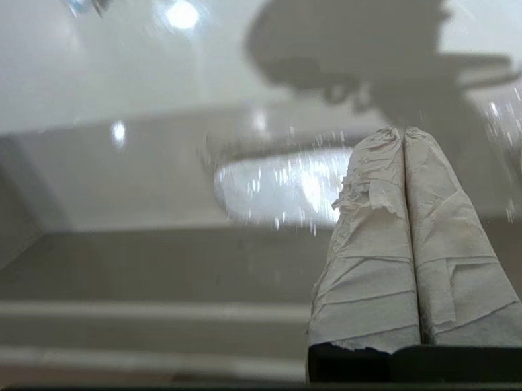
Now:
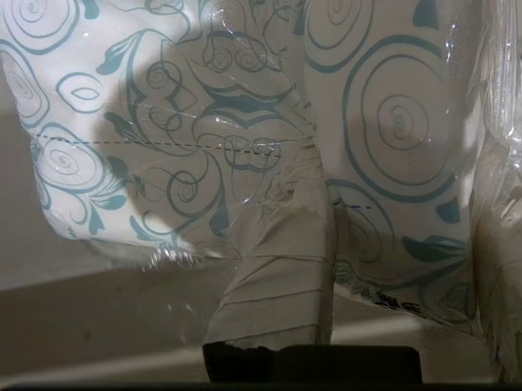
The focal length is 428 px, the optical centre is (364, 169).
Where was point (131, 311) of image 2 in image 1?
[256, 267]
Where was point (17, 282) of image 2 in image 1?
[152, 226]
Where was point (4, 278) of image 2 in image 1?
[142, 221]
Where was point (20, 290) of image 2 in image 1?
[154, 234]
